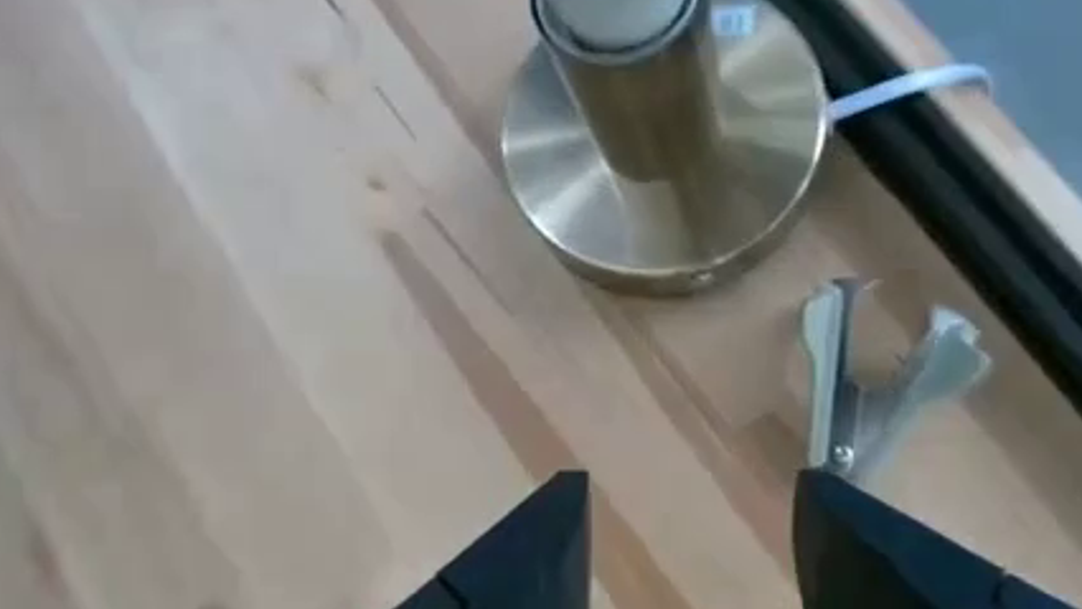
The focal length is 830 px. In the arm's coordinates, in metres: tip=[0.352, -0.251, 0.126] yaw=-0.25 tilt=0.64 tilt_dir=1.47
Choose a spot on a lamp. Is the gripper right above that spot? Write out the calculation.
Lamp: pixel (661, 145)
Where the gripper would land: (712, 551)
Offset right in the picture ~ -0.011 m
Offset up in the picture ~ 0.105 m
Picture right, in the arm's axes = (cos(yaw), sin(yaw)) = (cos(-0.25), sin(-0.25)) = (0.969, -0.247)
Picture up, in the arm's axes = (-sin(yaw), cos(yaw)) = (0.247, 0.969)
Move = offset right * picture right + offset up * picture up = -0.011 * (0.969, -0.247) + 0.105 * (0.247, 0.969) = (0.015, 0.104) m
Target = tip + move = (0.352, -0.251) + (0.015, 0.104) = (0.367, -0.147) m
Length of the move = sqrt(0.015**2 + 0.104**2) = 0.105 m
Lined up (within 0.02 m)? 0.105 >= 0.02, so no
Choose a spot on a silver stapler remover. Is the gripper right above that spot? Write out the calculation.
Silver stapler remover: pixel (938, 364)
Where the gripper would land: (712, 551)
Offset right in the picture ~ 0.060 m
Offset up in the picture ~ 0.046 m
Picture right, in the arm's axes = (cos(yaw), sin(yaw)) = (cos(-0.25), sin(-0.25)) = (0.969, -0.247)
Picture up, in the arm's axes = (-sin(yaw), cos(yaw)) = (0.247, 0.969)
Move = offset right * picture right + offset up * picture up = 0.060 * (0.969, -0.247) + 0.046 * (0.247, 0.969) = (0.070, 0.030) m
Target = tip + move = (0.352, -0.251) + (0.070, 0.030) = (0.422, -0.221) m
Length of the move = sqrt(0.070**2 + 0.030**2) = 0.076 m
Lined up (within 0.02 m)? 0.076 >= 0.02, so no
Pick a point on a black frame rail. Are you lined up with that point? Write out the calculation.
Black frame rail: pixel (1070, 308)
Where the gripper would land: (712, 551)
Offset right in the picture ~ 0.097 m
Offset up in the picture ~ 0.063 m
Picture right, in the arm's axes = (cos(yaw), sin(yaw)) = (cos(-0.25), sin(-0.25)) = (0.969, -0.247)
Picture up, in the arm's axes = (-sin(yaw), cos(yaw)) = (0.247, 0.969)
Move = offset right * picture right + offset up * picture up = 0.097 * (0.969, -0.247) + 0.063 * (0.247, 0.969) = (0.110, 0.037) m
Target = tip + move = (0.352, -0.251) + (0.110, 0.037) = (0.462, -0.214) m
Length of the move = sqrt(0.110**2 + 0.037**2) = 0.116 m
Lined up (within 0.02 m)? 0.116 >= 0.02, so no
